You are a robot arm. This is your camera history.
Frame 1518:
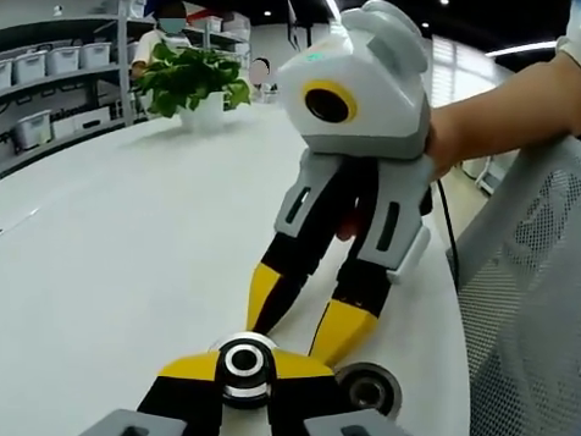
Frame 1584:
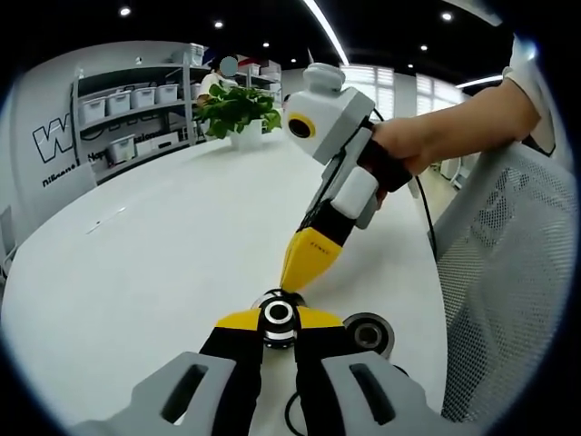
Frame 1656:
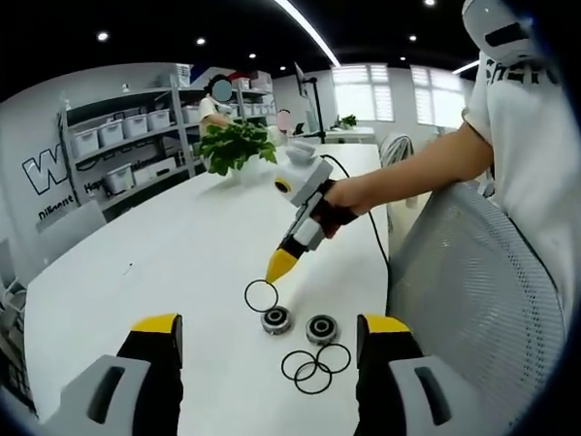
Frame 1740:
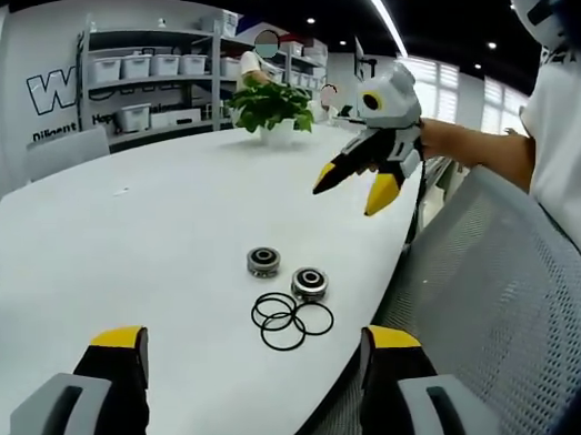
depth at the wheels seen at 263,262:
277mm
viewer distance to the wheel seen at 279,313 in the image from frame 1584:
125mm
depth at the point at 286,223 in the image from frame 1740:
402mm
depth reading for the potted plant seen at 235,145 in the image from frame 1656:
828mm
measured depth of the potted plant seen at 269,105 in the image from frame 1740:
847mm
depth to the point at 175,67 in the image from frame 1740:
1789mm
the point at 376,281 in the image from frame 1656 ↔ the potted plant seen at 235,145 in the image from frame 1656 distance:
765mm
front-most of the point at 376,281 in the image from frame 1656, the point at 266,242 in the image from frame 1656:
the point at 376,281 in the image from frame 1656
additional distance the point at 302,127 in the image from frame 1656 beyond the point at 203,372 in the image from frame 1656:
1998mm
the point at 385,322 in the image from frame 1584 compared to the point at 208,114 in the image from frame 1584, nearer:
the point at 385,322 in the image from frame 1584
